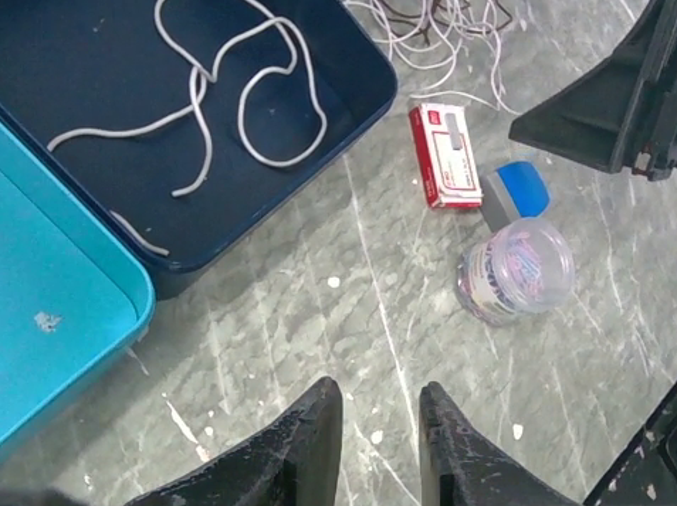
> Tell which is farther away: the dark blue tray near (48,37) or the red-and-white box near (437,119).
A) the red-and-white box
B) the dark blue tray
A)
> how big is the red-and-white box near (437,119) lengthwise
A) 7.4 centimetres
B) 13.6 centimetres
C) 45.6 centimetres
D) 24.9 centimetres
A)
